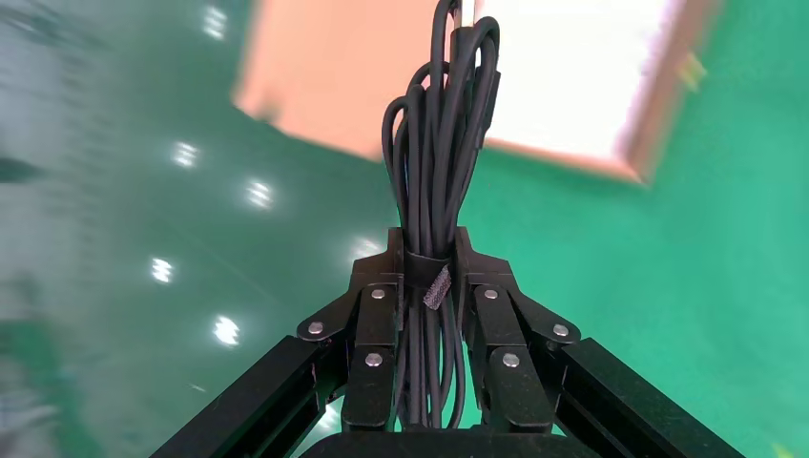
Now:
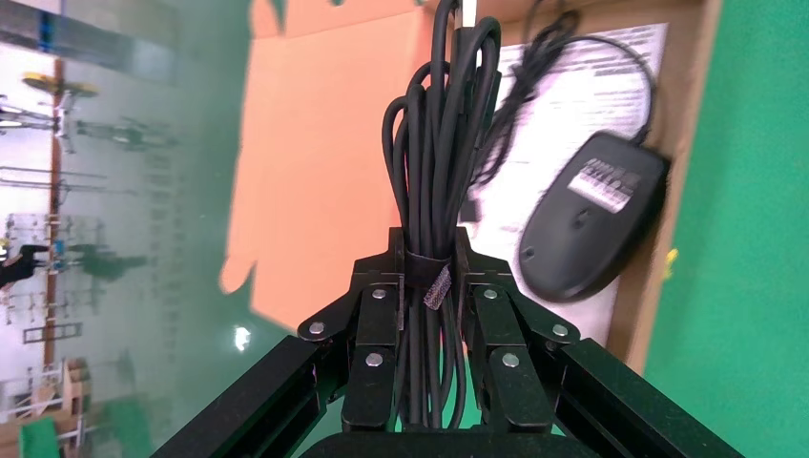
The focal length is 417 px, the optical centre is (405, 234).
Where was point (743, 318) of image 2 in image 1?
[785, 149]
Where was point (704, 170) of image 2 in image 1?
[776, 31]
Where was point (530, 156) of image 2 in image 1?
[619, 25]
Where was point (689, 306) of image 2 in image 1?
[741, 144]
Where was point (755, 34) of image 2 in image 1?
out of view
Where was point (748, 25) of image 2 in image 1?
out of view
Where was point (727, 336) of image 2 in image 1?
[769, 164]
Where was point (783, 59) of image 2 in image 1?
out of view
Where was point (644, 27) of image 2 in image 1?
out of view
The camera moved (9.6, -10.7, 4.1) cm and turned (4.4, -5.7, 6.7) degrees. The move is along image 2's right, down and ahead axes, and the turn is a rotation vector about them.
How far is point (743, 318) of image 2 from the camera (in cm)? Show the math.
Match in image 1: (785, 149)
Lens distortion: small
Corrected for the turn = (785, 149) rotated by (-4.4, 5.7, -6.7) degrees = (848, 125)
Parallax in y = 125 - 318 = -193 px
Pixels from centre = 125 - 234 = -109 px
Depth = (focal length * move down - pixels from centre * move ahead) / parallax = (417 * (-10.7) - (-109) * 4.1) / (-193) = (-4461.9 - (-446.9)) / (-193) = -4015 / (-193) = 20.8 cm
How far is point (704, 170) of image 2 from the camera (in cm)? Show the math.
Match in image 1: (776, 31)
Lens distortion: small
Corrected for the turn = (776, 31) rotated by (-4.4, 5.7, -6.7) degrees = (813, 6)
Parallax in y = 6 - 170 = -164 px
Pixels from centre = 6 - 234 = -228 px
Depth = (focal length * move down - pixels from centre * move ahead) / parallax = (417 * (-10.7) - (-228) * 4.1) / (-164) = (-4461.9 - (-934.8)) / (-164) = -3527.1 / (-164) = 21.5 cm
